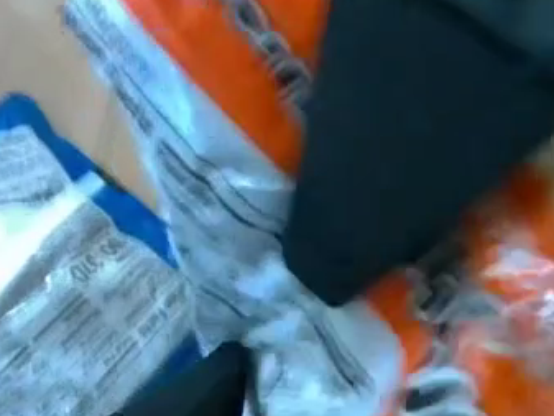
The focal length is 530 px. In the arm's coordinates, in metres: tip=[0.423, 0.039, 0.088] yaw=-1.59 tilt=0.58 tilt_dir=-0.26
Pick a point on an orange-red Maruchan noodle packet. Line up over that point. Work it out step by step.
Orange-red Maruchan noodle packet: pixel (508, 357)
Spot straight below the gripper: (380, 372)
Error right in the picture ≈ 0.006 m
Error up in the picture ≈ 0.000 m
Picture right, in the arm's axes = (cos(yaw), sin(yaw)) = (cos(-1.59), sin(-1.59)) = (-0.019, -1.000)
Picture up, in the arm's axes = (-sin(yaw), cos(yaw)) = (1.000, -0.019)
Move = error right × picture right + error up × picture up = 0.006 × (-0.019, -1.000) + 0.000 × (1.000, -0.019) = (0.000, -0.006) m
Goal = tip + move = (0.423, 0.039) + (0.000, -0.006) = (0.423, 0.033) m
Length of the move = √(0.000² + (-0.006)²) = 0.006 m
Lined up to begin with (within 0.02 m)? 0.006 < 0.02, so yes
